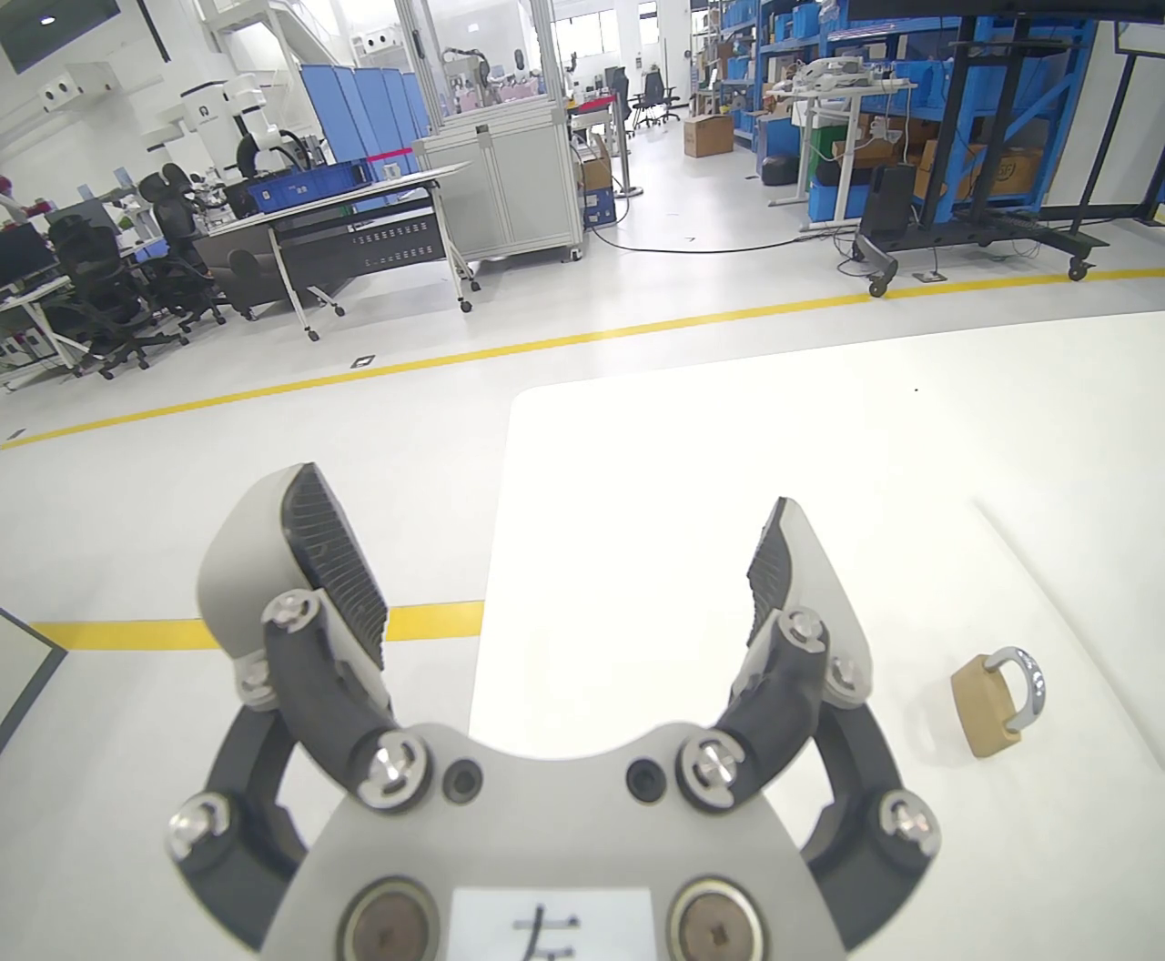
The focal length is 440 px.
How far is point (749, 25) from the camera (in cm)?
348.8
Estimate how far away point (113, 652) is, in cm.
109.3
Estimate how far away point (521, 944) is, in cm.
4.4
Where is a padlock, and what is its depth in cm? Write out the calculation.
Location: (987, 716)
Edge pixels: (984, 654), (1018, 741)
Size in the image = √((1018 − 984)² + (741 − 654)²) = 93 px
True size ≈ 4.3 cm
Distance = focal length × true size ÷ size in the image = 440 × 4.3 ÷ 93 = 20.3 cm
